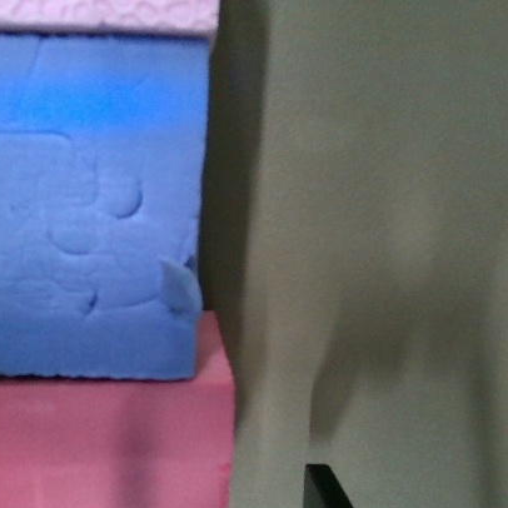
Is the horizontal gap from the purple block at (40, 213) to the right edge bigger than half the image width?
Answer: Yes.
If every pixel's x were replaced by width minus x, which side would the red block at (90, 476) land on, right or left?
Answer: Right.
